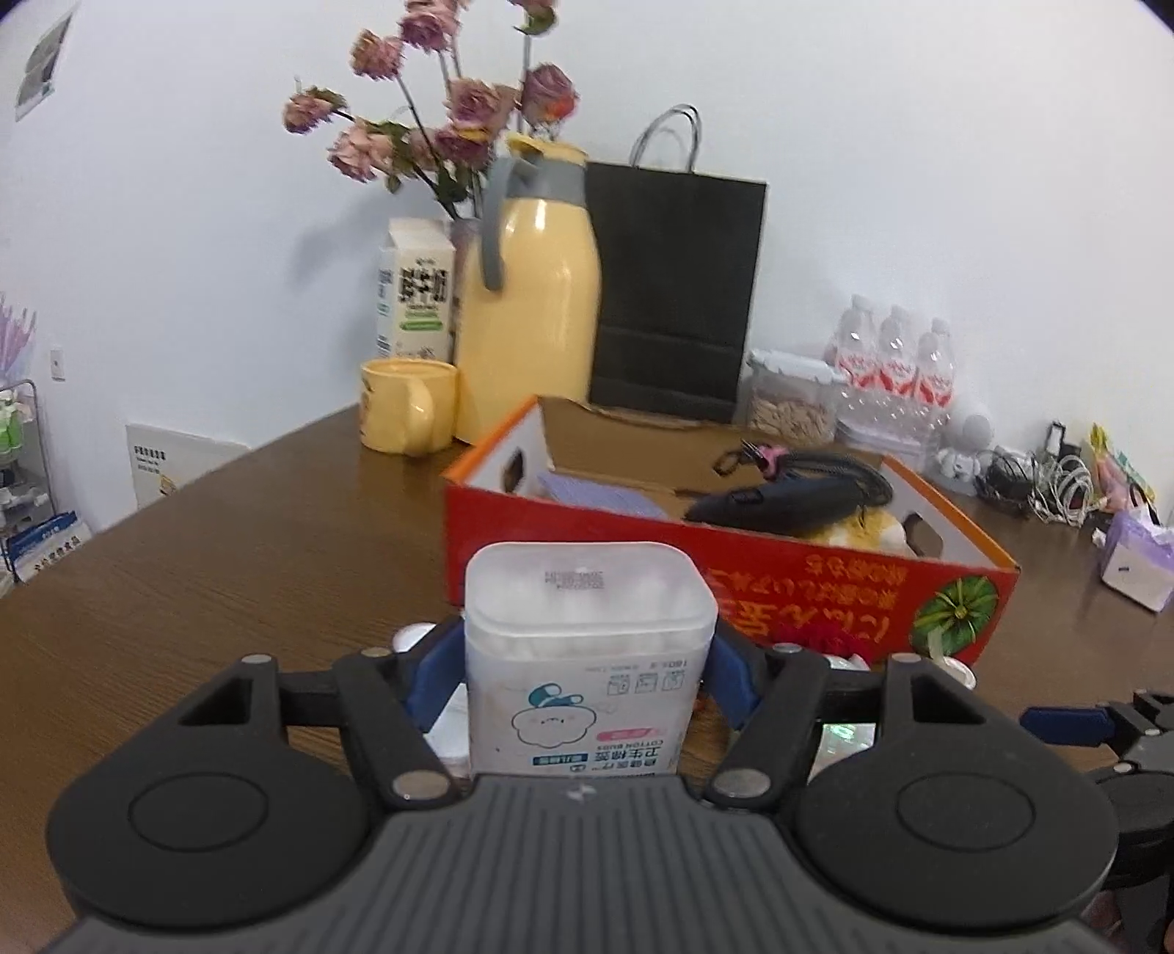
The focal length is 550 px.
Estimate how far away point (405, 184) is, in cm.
69.9
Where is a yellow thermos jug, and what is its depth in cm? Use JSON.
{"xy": [532, 273], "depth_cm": 47.5}
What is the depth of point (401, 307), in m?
0.574
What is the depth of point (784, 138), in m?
0.596
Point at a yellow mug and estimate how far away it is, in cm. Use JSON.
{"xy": [409, 395], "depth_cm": 45.5}
